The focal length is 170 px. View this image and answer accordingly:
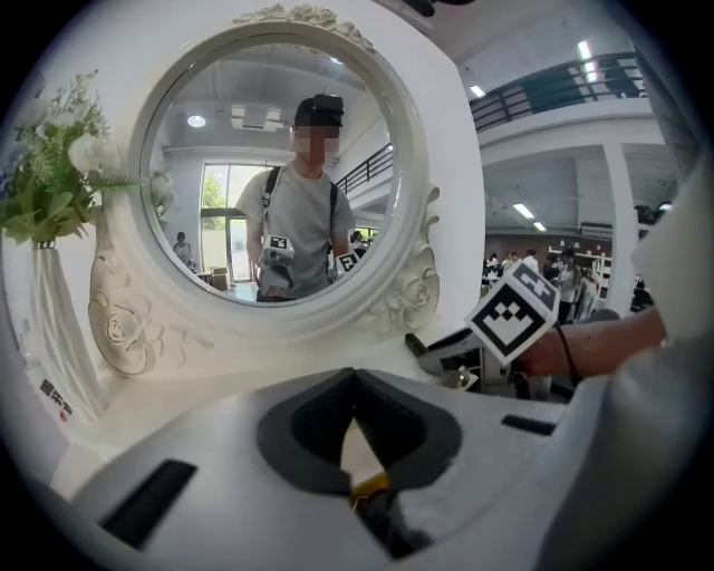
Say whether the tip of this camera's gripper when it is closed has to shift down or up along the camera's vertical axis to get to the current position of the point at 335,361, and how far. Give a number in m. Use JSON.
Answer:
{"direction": "down", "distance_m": 0.074}

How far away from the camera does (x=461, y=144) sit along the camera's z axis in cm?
38.0

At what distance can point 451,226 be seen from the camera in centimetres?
37.1

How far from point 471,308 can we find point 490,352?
0.47 m

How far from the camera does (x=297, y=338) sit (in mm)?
231

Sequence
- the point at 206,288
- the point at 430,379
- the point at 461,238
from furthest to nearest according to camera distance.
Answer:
the point at 461,238 > the point at 430,379 > the point at 206,288

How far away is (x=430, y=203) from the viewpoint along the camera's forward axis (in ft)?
1.02

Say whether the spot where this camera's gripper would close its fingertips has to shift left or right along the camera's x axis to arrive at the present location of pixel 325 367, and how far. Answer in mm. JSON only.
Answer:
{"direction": "left", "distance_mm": 55}

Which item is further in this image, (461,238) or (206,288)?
(461,238)

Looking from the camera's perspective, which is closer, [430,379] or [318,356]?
[430,379]

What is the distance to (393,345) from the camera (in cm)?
31.8

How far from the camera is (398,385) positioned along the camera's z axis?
81mm

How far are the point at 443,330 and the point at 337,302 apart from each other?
32.6 centimetres

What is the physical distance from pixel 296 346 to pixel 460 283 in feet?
1.48

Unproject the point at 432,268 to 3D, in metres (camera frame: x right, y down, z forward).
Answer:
(0.169, -0.037, 0.347)

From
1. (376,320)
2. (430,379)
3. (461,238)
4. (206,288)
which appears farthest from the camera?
(461,238)

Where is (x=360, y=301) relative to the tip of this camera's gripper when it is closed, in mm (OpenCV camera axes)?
(2, -27, 158)

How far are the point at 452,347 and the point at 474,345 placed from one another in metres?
0.04

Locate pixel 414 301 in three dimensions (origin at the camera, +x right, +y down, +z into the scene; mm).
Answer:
(117, 32, 320)

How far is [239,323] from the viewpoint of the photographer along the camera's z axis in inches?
7.55

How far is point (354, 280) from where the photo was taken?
277 mm

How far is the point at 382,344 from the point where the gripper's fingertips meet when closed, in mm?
222

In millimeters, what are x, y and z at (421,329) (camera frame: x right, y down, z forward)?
(149, 100, 358)

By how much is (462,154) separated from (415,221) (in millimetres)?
365

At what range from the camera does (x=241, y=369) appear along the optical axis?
210mm

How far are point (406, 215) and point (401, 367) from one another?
0.26 meters

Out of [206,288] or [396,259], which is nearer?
[206,288]
